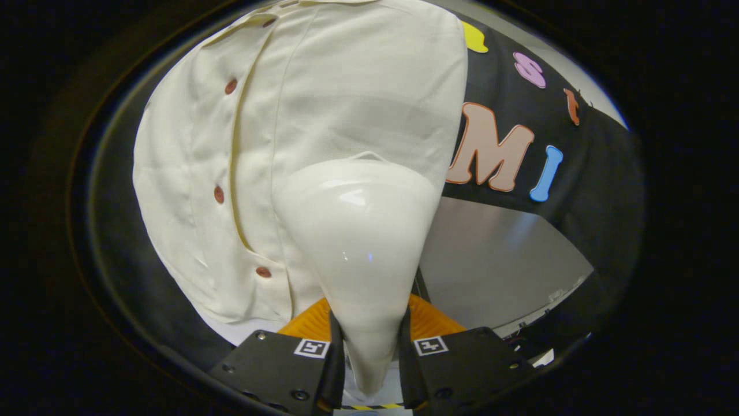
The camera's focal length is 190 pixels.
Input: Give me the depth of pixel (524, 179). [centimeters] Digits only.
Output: 54.7
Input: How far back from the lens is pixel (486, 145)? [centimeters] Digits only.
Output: 47.7
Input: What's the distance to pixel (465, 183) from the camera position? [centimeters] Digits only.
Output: 55.6
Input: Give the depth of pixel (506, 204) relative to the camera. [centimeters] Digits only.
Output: 61.1
